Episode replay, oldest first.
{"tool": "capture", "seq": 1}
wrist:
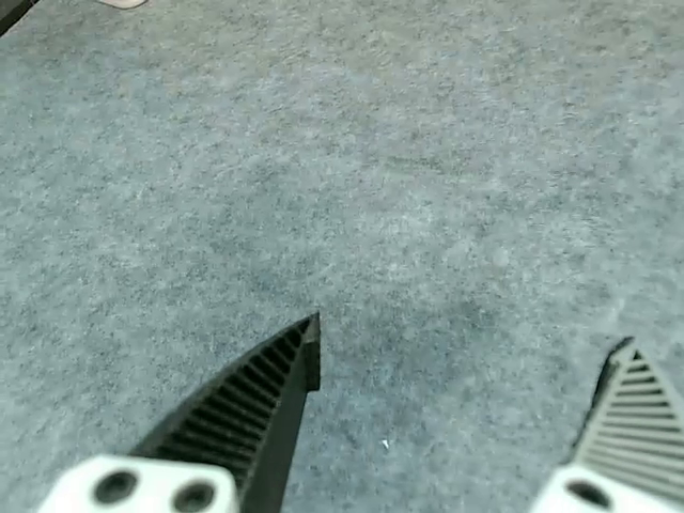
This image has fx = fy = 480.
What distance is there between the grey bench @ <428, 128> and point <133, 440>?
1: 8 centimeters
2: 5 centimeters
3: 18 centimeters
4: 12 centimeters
3
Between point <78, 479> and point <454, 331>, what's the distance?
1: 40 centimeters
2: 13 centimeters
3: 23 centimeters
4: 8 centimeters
2
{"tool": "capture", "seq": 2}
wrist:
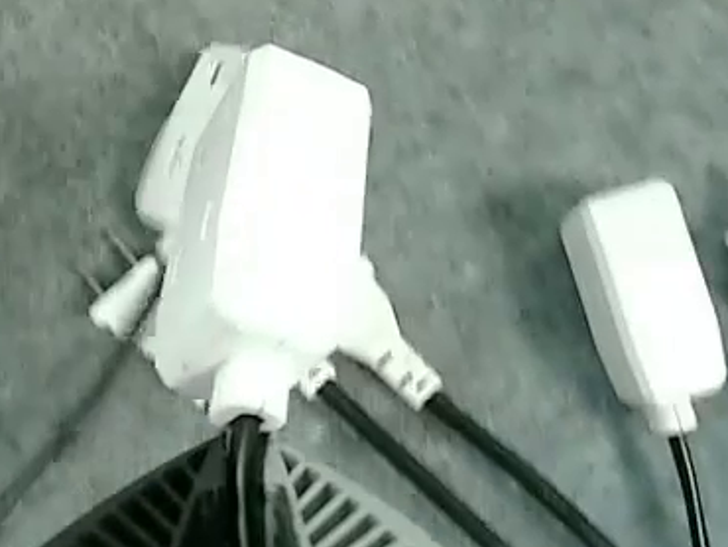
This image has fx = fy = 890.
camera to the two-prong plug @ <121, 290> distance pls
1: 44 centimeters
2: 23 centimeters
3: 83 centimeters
2
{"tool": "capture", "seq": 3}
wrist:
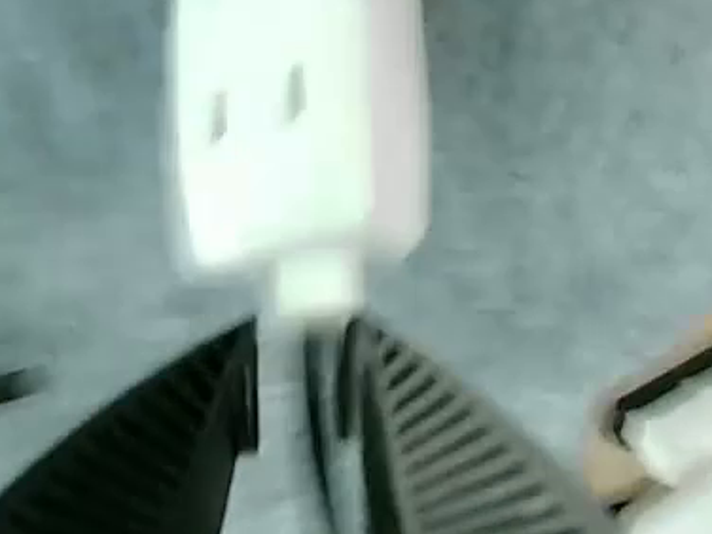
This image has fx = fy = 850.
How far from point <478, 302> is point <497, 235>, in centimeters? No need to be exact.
2 centimeters
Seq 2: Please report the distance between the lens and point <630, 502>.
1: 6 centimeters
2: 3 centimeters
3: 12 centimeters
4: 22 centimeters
4
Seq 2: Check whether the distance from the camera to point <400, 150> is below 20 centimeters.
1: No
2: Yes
1
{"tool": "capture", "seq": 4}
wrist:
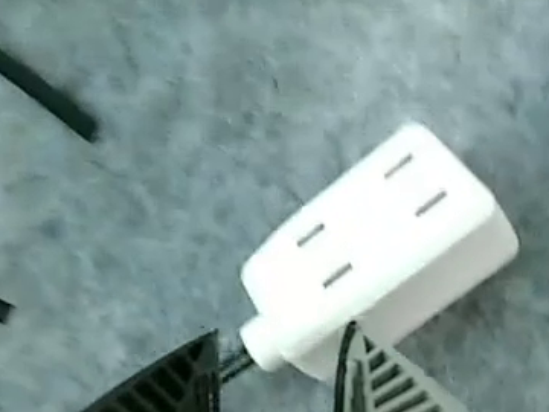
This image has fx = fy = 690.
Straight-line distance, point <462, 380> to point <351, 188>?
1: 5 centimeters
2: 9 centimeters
1
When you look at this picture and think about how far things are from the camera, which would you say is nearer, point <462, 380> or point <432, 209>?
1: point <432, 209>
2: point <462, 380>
1
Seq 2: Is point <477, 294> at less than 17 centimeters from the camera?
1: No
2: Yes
1
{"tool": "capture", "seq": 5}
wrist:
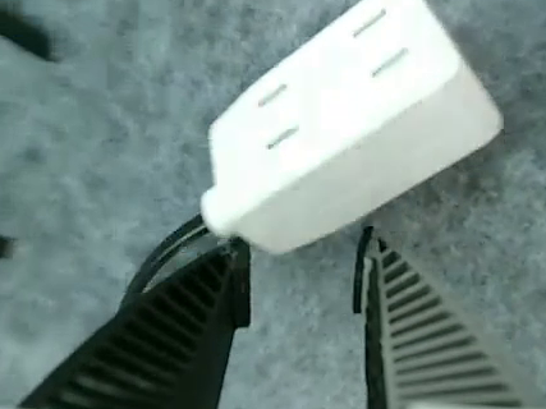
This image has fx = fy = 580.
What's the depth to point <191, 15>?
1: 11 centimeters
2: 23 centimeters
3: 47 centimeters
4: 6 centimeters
1
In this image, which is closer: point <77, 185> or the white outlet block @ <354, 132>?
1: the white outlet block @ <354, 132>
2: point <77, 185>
1
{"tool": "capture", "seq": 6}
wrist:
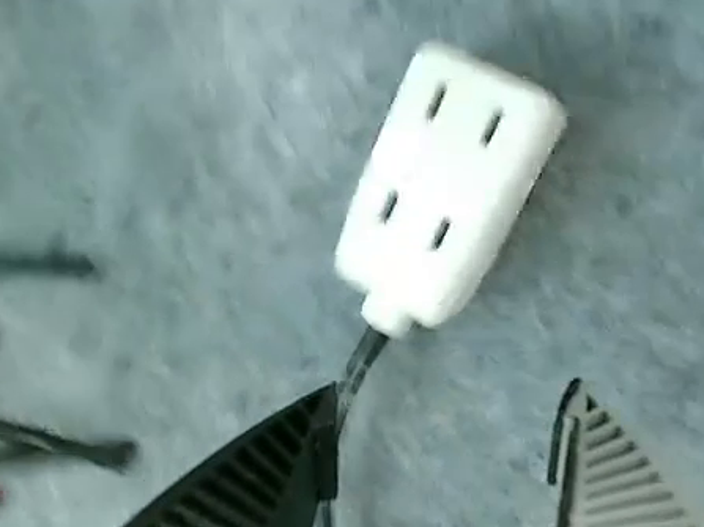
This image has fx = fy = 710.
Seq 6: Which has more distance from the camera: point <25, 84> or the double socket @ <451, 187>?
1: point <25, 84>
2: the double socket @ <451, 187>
1
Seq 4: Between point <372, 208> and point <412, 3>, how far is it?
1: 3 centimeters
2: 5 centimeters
2
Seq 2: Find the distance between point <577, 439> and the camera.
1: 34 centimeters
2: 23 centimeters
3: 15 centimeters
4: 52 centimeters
2
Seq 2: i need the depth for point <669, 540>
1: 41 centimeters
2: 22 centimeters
2
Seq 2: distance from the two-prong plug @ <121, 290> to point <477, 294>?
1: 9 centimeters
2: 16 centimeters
1
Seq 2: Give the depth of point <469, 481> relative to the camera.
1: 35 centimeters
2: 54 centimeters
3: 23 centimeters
3
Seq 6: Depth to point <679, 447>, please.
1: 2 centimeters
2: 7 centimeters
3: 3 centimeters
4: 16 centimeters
4
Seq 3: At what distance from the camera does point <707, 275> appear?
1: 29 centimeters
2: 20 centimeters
2
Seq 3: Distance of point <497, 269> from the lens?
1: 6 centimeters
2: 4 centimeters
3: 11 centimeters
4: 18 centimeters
4
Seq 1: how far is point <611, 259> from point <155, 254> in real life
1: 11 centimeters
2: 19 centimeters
2
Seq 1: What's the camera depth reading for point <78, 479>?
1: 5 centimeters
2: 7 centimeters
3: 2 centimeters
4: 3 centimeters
2
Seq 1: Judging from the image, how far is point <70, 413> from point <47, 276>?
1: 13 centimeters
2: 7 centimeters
2
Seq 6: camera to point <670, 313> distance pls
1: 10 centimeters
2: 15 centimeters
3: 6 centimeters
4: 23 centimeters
2
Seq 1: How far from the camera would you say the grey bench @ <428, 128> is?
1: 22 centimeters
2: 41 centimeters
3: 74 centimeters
1
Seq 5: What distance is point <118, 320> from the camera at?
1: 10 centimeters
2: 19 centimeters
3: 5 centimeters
1
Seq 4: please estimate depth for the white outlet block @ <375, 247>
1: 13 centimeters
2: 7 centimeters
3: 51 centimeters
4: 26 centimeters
1
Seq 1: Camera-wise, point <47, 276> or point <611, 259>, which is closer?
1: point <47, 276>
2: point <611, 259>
2
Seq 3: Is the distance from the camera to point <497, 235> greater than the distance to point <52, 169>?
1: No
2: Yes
2
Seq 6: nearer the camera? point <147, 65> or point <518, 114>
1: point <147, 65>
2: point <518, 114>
2
